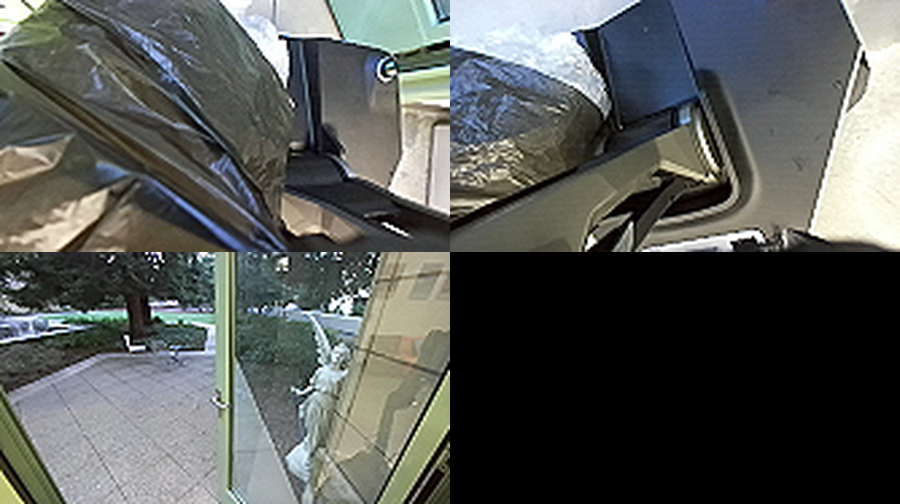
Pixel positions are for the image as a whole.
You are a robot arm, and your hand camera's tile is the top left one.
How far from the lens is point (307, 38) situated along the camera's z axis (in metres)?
0.530

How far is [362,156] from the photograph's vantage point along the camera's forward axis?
1.725 feet

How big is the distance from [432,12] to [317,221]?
646 mm

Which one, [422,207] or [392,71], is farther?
[392,71]

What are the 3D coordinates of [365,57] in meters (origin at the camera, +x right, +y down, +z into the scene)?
(0.308, -0.149, 0.531)

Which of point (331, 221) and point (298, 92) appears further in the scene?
point (298, 92)

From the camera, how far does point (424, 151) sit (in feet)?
3.344

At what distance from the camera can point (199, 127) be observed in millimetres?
146

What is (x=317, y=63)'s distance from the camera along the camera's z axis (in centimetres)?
50.5

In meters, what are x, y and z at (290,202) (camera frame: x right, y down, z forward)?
(0.085, 0.100, 0.314)

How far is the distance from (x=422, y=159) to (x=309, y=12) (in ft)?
2.569

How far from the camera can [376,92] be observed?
539 mm

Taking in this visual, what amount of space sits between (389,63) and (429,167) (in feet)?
2.559

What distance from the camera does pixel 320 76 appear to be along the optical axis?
499 mm

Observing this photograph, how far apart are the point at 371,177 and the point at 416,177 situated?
2.230 feet

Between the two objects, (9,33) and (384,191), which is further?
(384,191)

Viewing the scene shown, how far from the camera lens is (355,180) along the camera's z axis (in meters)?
0.383
